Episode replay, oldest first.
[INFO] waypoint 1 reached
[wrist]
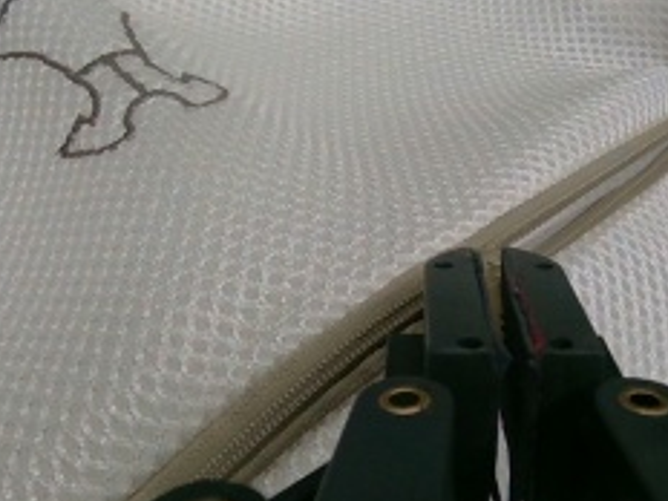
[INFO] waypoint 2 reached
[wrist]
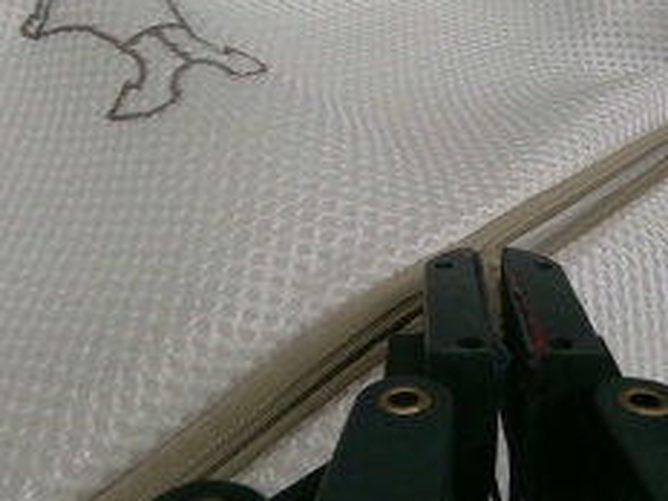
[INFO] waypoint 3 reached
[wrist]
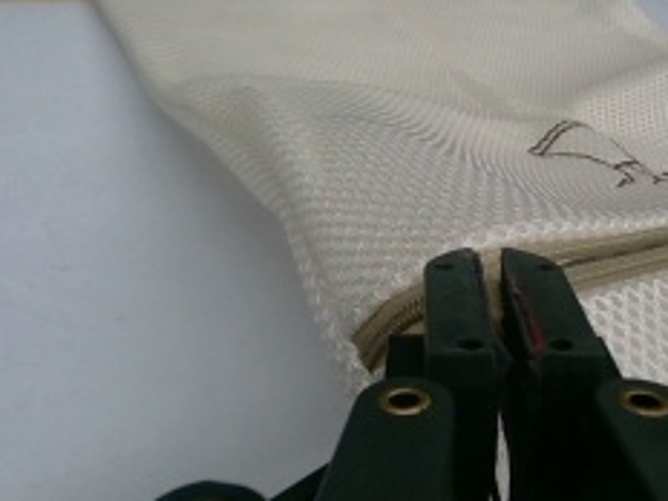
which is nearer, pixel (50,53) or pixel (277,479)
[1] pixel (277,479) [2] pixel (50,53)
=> 1
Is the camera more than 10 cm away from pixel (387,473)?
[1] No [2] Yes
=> 1
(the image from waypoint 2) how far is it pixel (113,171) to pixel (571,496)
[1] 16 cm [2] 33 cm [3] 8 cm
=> 1
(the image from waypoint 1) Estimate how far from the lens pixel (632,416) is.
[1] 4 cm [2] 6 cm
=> 2
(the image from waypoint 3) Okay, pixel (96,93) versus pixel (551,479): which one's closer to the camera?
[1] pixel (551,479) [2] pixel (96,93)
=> 1
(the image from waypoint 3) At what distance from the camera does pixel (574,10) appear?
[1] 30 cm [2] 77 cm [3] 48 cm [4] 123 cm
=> 3
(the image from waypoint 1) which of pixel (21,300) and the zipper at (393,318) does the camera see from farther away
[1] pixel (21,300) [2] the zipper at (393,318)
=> 1
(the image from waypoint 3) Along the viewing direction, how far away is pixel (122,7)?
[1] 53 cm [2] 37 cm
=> 2
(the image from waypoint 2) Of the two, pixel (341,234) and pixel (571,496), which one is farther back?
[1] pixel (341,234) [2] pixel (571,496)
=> 1
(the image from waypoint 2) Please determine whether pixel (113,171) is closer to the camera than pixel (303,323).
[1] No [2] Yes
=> 1
